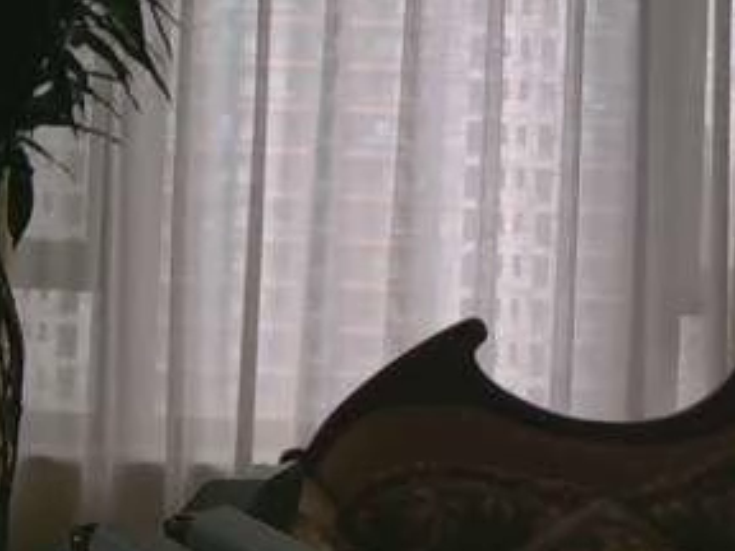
For this image, determine the depth of the surface at (327, 116).
Answer: ~2.45 m.
For this image, determine the depth of the surface at (292, 207).
Answer: ~2.46 m.
For this image, determine the depth of the surface at (123, 429).
Answer: ~2.52 m.
For this image, determine the depth of the surface at (310, 72).
Answer: ~2.45 m.
For this image, determine the depth of the surface at (100, 485).
Answer: ~2.53 m.
For this image, determine the depth of the surface at (544, 480).
Answer: ~1.67 m.
What is the distance between the surface at (100, 485) and the surface at (544, 480), measured point to point?
Answer: ~1.28 m.
